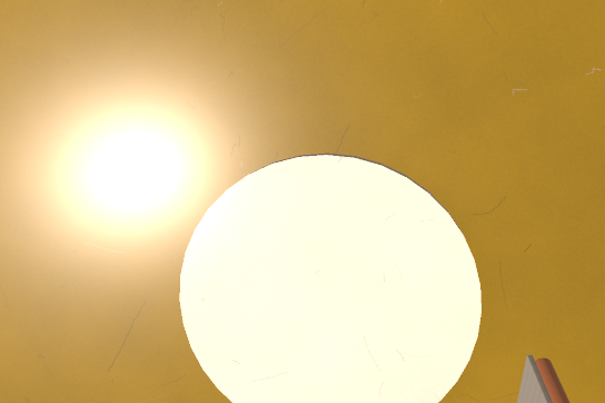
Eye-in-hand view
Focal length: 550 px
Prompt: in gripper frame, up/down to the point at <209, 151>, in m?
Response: 0.004 metres up.

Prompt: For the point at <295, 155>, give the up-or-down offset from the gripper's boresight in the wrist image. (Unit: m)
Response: 0.004 metres up.

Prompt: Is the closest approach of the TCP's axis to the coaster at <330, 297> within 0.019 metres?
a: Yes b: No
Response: b

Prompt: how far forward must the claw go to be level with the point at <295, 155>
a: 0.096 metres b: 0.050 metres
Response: a

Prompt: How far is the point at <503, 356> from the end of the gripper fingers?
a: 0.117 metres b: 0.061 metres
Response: a

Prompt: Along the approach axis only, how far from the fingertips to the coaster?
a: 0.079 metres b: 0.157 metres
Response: a

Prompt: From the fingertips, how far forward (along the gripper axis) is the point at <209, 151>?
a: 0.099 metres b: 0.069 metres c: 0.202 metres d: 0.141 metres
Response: a

